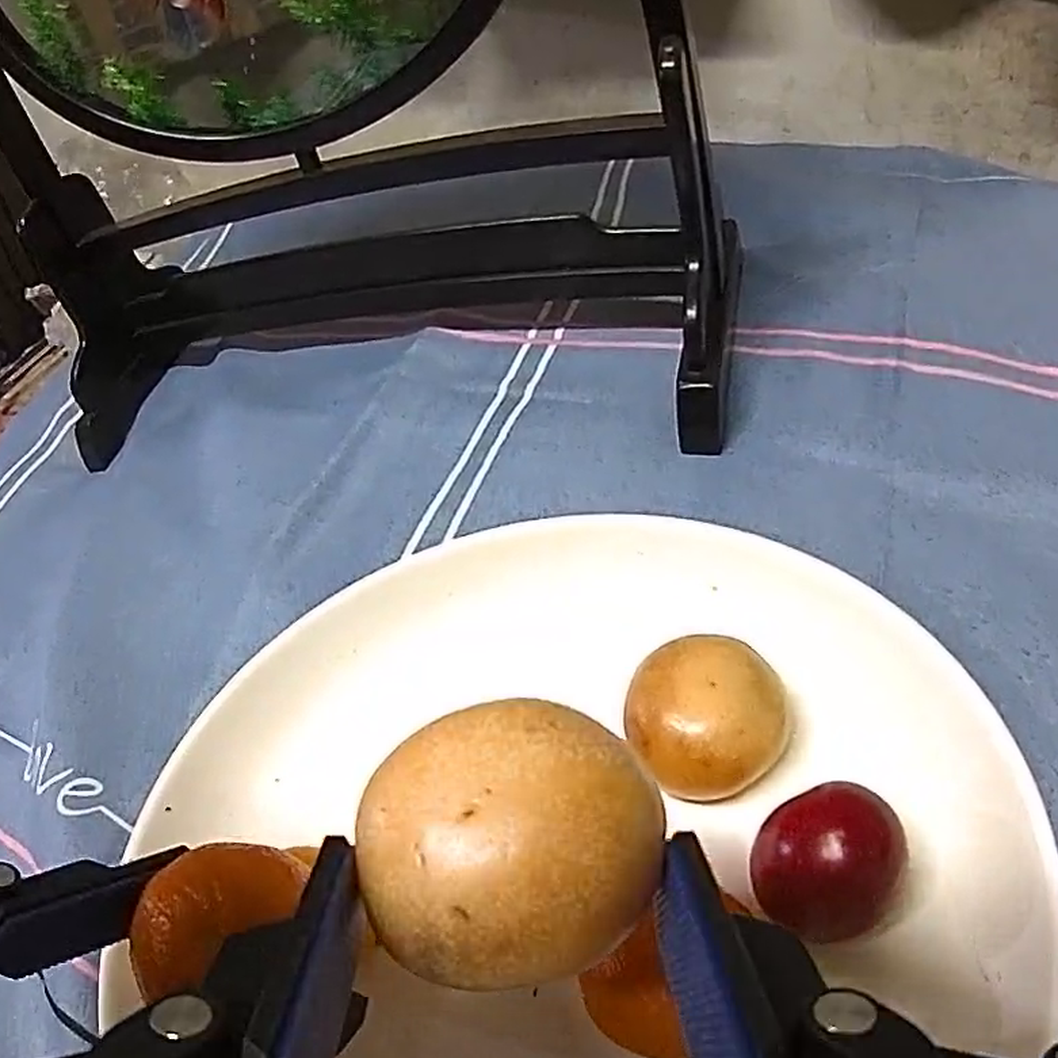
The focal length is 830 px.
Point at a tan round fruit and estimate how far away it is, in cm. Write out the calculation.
Pixel: (508, 828)
Edges: (357, 865), (663, 822)
Apparent size = sqrt((663 - 357)**2 + (865 - 822)**2) = 309 px
True size ~ 4.3 cm
Depth = focal length * true size / apparent size = 830 * 4.3 / 309 = 11.6 cm
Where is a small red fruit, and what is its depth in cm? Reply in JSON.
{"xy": [832, 852], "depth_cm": 17.4}
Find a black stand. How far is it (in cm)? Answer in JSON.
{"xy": [138, 314], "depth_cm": 43.0}
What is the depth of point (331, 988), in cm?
9.5
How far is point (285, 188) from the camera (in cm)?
33.5
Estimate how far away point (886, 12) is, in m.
0.623
